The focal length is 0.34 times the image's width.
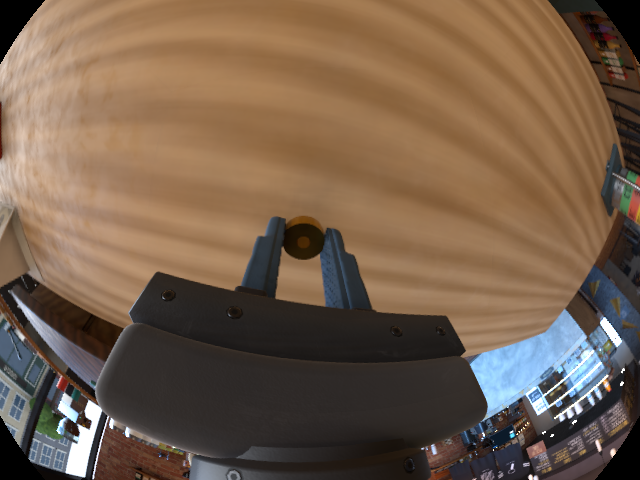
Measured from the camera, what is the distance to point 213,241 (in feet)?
0.628

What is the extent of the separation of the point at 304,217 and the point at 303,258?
0.028 metres

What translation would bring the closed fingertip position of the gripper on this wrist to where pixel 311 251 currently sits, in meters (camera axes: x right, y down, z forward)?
(0.006, 0.011, -0.006)

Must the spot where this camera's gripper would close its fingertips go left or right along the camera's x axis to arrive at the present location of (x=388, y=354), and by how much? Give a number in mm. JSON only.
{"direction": "right", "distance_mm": 31}

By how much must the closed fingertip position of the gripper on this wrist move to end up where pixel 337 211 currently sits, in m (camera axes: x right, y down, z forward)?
(0.026, -0.021, 0.033)

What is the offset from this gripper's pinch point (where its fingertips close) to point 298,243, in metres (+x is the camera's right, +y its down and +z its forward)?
(-0.003, 0.006, -0.006)

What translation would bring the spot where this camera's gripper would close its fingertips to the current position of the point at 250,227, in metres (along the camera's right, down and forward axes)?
(-0.050, -0.008, 0.035)

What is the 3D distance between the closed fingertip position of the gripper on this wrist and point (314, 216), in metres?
0.039

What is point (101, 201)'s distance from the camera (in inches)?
6.08

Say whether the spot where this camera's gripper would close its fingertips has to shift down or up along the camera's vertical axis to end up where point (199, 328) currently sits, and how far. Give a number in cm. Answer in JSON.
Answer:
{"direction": "down", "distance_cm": 2.6}

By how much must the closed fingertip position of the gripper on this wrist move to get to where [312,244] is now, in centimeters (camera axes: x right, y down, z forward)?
(0.7, 0.6, -0.8)

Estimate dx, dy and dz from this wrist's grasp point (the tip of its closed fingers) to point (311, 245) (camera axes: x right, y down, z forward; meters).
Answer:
(0.006, 0.007, -0.008)

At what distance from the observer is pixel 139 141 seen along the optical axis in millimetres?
134

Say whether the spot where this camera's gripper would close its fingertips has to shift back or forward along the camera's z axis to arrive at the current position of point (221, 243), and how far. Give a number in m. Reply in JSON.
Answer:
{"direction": "forward", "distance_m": 0.041}

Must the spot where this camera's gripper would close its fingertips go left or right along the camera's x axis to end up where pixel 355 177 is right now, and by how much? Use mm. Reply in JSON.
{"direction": "right", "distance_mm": 40}

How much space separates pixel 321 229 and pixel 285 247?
0.087 ft

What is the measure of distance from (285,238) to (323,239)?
25 mm

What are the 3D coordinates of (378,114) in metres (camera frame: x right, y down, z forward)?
(0.045, -0.096, 0.145)

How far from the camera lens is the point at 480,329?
0.328 metres

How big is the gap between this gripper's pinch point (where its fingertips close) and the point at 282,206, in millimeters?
42
